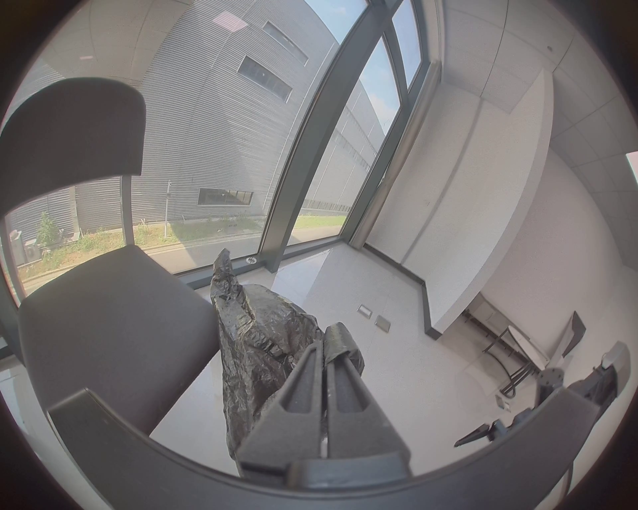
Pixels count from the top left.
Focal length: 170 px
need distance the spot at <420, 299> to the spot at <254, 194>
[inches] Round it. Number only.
80
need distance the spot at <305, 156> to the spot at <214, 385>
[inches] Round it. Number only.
45
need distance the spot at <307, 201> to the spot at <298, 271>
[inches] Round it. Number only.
22
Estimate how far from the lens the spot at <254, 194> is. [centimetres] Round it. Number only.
90
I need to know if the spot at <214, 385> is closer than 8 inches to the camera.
no
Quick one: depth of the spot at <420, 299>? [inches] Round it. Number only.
72
